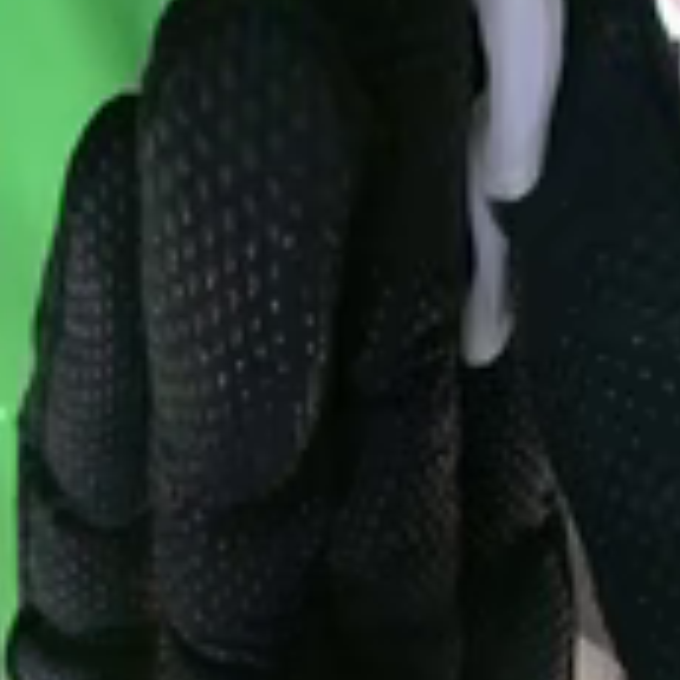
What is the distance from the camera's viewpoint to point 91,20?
1159 millimetres

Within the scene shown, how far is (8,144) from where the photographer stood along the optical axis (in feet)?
3.567

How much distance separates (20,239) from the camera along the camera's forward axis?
1.106 metres

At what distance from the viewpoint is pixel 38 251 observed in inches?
44.36

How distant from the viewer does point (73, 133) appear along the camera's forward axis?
1.150 meters
